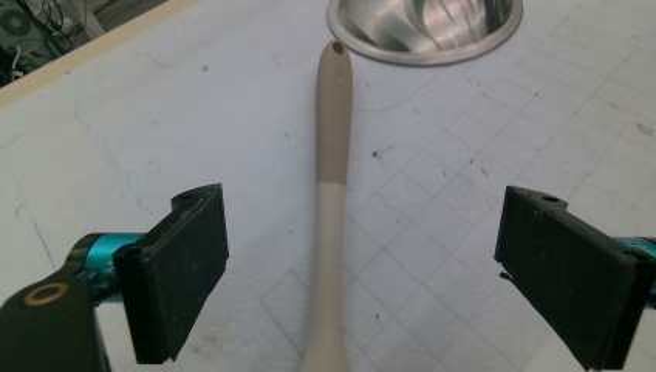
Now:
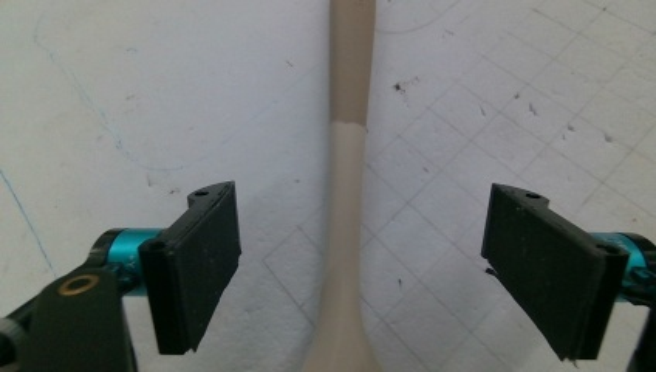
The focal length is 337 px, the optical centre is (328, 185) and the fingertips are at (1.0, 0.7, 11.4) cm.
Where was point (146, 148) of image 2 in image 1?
[162, 203]
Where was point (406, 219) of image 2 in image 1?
[382, 263]
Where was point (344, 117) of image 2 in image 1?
[329, 177]
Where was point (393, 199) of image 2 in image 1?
[371, 245]
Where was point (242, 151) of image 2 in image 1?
[244, 206]
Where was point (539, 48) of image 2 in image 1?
[487, 124]
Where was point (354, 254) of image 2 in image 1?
[338, 293]
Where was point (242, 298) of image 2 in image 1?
[241, 333]
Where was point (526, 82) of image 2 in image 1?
[478, 150]
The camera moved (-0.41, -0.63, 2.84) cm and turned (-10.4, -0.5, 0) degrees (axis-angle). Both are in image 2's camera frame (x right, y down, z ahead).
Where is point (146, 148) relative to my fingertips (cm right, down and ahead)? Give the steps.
Same point in image 1: (162, 203)
Lens distortion: small
Without the rotation = (162, 203) rotated by (10.4, 0.5, 0) degrees = (165, 142)
Disparity in x = 165 − 146 = 19 px
Pixels from centre = 165 − 328 = -163 px
Depth = (focal length × move right − pixels from centre × move ahead) / disparity = (337 × (-0.41) − (-163) × 2.84) / 19 = (-138.17 − (-462.92)) / 19 = 324.75 / 19 = 17.1 cm
Right of the camera = (x − centre x) × depth / focal length = (146 − 328) × 17.1 / 337 = -9.2 cm
Down from the camera = (y − centre y) × depth / focal length = (148 − 185) × 17.1 / 337 = -1.9 cm
From the fingertips = (right, down, depth) − fingertips = (-9.2, -1.9, 17.1) − (1.0, 0.7, 11.4) = (-10.2, -2.6, 5.7) cm
Between the fingers? no
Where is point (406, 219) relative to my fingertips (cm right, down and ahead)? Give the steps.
Same point in image 1: (382, 263)
Lens distortion: small
Without the rotation = (382, 263) rotated by (10.4, 0.5, 0) degrees = (384, 201)
Disparity in x = 384 − 406 = -22 px
Pixels from centre = 384 − 328 = 56 px
Depth = (focal length × move right − pixels from centre × move ahead) / disparity = (337 × (-0.41) − 56 × 2.84) / (-22) = (-138.17 − 159.04) / (-22) = -297.21 / (-22) = 13.5 cm
Right of the camera = (x − centre x) × depth / focal length = (406 − 328) × 13.5 / 337 = 3.1 cm
Down from the camera = (y − centre y) × depth / focal length = (219 − 185) × 13.5 / 337 = 1.4 cm
From the fingertips = (right, down, depth) − fingertips = (3.1, 1.4, 13.5) − (1.0, 0.7, 11.4) = (2.1, 0.7, 2.1) cm
Between the fingers? no
